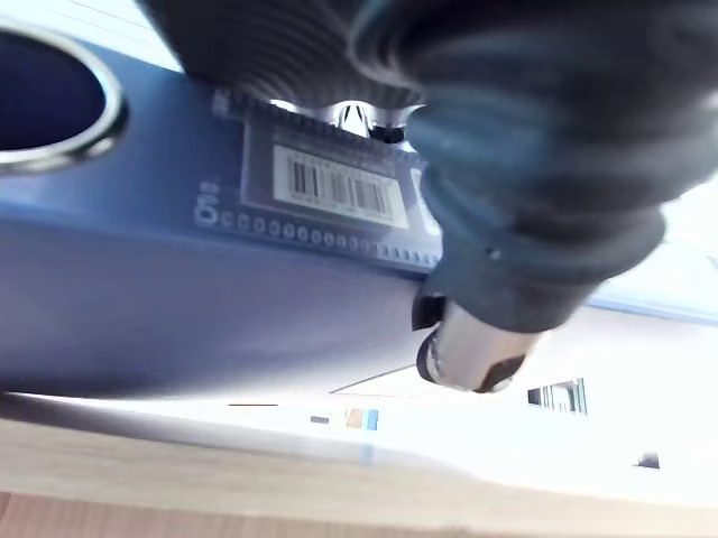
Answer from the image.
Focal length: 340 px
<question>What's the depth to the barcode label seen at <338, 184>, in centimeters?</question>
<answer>8.5 centimeters</answer>
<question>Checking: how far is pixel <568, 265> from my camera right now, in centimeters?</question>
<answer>6.3 centimeters</answer>
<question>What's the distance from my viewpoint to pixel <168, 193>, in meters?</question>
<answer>0.067 meters</answer>
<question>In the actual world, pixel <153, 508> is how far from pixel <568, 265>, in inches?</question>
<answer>4.6 inches</answer>
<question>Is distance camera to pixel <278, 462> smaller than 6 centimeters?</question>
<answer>no</answer>
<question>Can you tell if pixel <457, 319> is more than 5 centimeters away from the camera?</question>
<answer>yes</answer>
